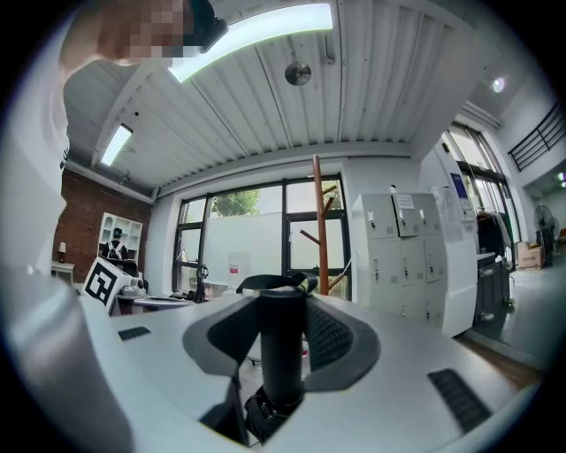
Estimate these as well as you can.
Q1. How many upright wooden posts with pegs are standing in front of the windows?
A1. Just one.

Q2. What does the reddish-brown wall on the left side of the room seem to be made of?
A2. It seems to be made of brick.

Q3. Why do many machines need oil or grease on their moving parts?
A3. Oil or grease reduces friction, so the parts wear down more slowly and stay cooler.

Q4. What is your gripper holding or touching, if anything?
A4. There seems to be a dark, upright cylindrical object between the gripper's jaws.

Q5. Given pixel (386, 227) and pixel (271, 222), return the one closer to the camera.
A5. pixel (386, 227)

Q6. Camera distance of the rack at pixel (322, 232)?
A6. 0.50 m

